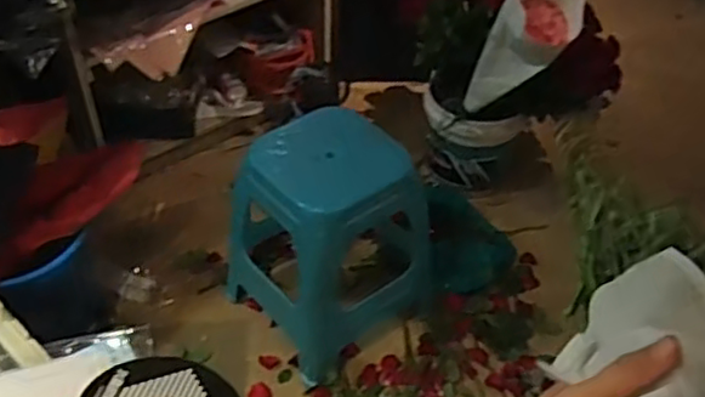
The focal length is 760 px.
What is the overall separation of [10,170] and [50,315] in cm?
88.7

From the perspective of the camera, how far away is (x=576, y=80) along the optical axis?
6.037 ft

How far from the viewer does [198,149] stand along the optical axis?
2041 millimetres

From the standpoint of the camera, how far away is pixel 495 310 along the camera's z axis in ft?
5.628

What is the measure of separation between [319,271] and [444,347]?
0.363 metres

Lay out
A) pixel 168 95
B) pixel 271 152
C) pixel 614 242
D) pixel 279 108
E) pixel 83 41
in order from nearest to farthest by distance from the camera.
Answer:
pixel 614 242, pixel 271 152, pixel 83 41, pixel 168 95, pixel 279 108

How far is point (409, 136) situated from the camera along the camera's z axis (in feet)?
7.414

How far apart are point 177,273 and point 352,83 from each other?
78.5 centimetres

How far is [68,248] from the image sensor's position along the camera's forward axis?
1513 millimetres

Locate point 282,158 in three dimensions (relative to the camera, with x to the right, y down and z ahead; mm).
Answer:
(-130, -73, 1405)

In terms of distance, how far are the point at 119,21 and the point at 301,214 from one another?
0.714 m

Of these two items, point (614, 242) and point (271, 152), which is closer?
point (614, 242)

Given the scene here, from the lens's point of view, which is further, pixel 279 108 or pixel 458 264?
pixel 279 108

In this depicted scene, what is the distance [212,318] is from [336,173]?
18.54 inches

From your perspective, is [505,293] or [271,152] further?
[505,293]

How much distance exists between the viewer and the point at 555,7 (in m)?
1.454

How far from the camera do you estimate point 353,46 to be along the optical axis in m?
2.191

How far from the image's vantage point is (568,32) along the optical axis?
1473 mm

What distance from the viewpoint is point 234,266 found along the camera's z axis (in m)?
1.644

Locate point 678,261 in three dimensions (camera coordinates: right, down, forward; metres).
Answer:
(0.183, 0.036, 0.434)

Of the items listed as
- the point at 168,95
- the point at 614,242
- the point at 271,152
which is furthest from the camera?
the point at 168,95

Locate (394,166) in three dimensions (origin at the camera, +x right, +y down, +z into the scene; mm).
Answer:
(80, -59, 1468)

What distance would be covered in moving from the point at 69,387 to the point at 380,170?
88.6 cm
